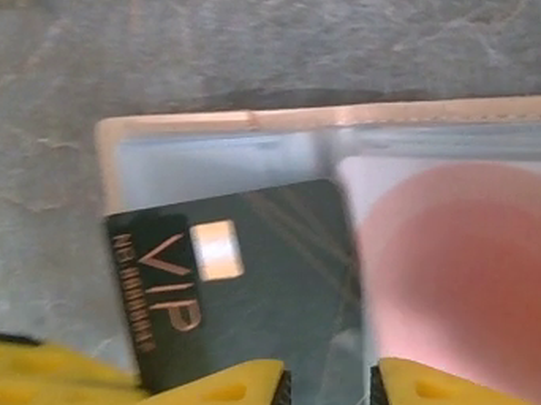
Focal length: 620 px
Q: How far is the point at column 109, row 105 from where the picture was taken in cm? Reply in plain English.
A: The distance from the camera to the point at column 109, row 105 is 16.9 centimeters.
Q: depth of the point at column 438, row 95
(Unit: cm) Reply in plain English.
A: The estimated depth of the point at column 438, row 95 from the camera is 10.1 centimeters.
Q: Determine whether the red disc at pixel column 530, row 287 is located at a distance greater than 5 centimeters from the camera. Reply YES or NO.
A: YES
